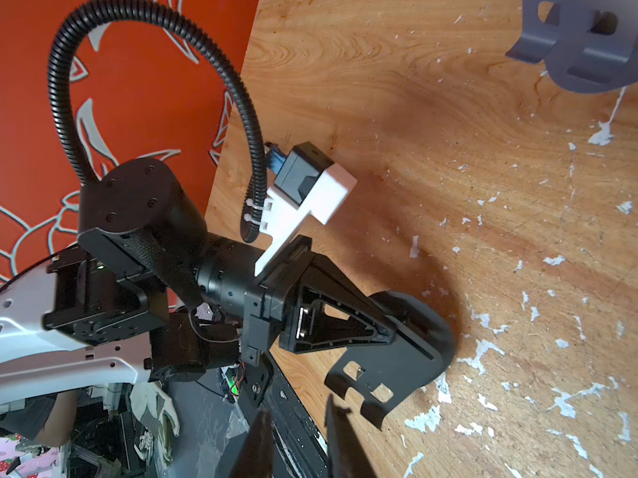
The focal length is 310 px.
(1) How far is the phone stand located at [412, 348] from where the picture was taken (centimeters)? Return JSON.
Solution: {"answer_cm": 24.1}
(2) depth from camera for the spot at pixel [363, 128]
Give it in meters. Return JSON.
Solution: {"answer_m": 0.357}
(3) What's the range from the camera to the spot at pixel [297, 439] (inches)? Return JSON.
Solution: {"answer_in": 15.4}
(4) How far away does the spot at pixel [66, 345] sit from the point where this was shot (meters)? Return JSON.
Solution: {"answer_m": 0.239}
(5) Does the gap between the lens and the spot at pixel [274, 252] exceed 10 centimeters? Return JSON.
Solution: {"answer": true}
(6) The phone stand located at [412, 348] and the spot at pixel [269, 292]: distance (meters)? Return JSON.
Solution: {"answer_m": 0.116}
